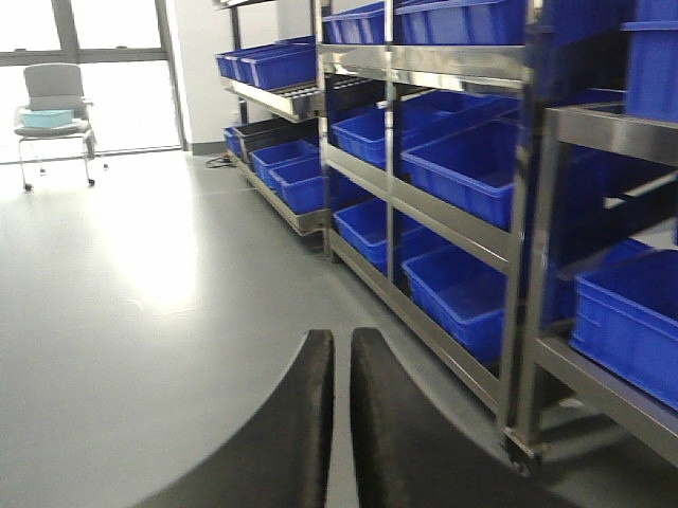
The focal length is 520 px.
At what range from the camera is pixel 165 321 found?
2.074m

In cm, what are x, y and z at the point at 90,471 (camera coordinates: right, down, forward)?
(-62.7, 59.5, 135.3)

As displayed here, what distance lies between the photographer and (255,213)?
10.724 feet

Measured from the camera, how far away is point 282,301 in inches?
86.24

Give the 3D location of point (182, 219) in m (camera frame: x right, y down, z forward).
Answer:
(-0.941, -0.123, 3.226)

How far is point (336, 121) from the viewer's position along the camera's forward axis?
2.339 meters

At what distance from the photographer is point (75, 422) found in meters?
1.544

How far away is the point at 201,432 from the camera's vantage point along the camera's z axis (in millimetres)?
1477

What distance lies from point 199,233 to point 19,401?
1471 mm

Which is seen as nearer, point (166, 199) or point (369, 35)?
point (369, 35)

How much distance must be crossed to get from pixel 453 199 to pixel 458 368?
504 mm

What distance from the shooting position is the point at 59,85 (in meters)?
4.289

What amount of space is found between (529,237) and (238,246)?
188.5 centimetres

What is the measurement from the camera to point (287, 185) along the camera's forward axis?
8.230ft

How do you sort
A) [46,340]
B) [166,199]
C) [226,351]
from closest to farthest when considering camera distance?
[226,351], [46,340], [166,199]

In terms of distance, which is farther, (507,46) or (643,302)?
(643,302)

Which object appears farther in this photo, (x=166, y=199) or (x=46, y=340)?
(x=166, y=199)

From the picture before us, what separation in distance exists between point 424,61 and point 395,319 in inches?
38.62

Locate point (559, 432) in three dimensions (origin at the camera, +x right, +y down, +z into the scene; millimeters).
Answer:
(604, 521, 1419)

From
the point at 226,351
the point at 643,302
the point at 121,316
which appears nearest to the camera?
the point at 643,302

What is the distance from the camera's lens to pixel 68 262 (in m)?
2.665

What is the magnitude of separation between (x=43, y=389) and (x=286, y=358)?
2.555ft

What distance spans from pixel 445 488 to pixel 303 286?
88.82 inches
